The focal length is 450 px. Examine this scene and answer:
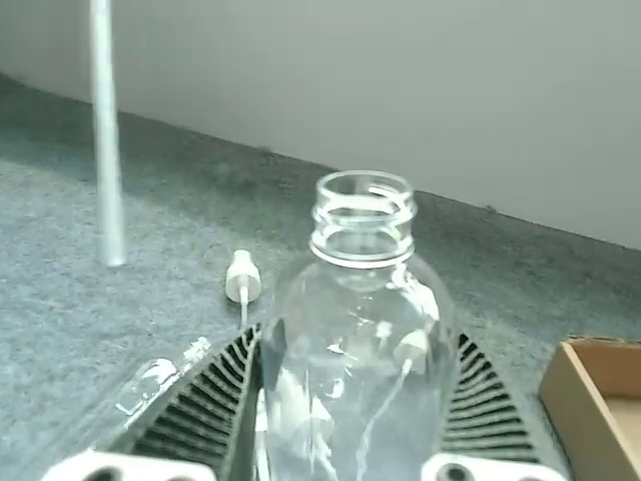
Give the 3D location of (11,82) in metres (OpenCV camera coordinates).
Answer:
(-0.425, -0.210, 0.597)

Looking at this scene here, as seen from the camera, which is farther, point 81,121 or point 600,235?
point 81,121

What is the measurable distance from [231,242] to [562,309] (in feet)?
0.830

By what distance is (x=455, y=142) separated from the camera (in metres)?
0.429

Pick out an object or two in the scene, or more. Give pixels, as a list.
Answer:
- clear bottle [359, 331]

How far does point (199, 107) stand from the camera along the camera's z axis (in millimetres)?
518

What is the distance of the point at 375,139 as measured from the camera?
0.459 metres

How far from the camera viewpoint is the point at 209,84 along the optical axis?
1.634ft

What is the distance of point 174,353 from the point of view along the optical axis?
10.18 inches

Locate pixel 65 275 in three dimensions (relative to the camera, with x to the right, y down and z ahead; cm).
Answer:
(-17.7, 2.2, 30.2)

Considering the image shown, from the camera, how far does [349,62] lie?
1.410ft

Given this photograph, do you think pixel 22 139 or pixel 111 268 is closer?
pixel 111 268

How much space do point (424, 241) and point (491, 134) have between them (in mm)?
121

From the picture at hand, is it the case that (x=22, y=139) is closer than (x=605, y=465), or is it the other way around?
(x=605, y=465)

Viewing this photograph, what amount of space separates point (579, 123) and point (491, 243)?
123mm

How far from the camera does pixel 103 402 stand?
0.228 metres

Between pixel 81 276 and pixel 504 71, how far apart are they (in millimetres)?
364

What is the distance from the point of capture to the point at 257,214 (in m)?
0.392
